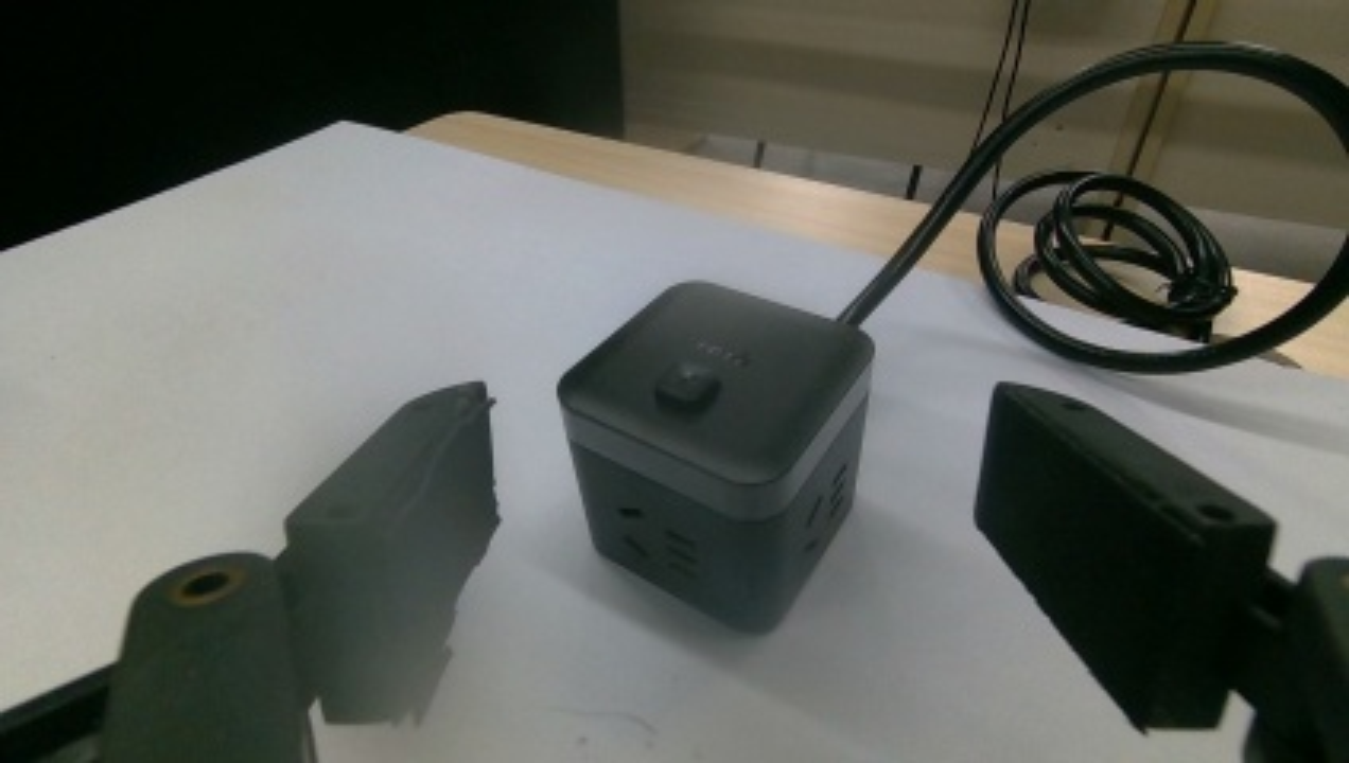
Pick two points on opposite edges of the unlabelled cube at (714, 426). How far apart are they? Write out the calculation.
Physical size ≈ 7.8 cm
Endpoints: (634, 570), (782, 307)
Size in the image = √((782 − 634)² + (570 − 307)²) = 302 px
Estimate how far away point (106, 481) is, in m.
0.228
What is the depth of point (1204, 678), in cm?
6.9
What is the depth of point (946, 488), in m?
0.202
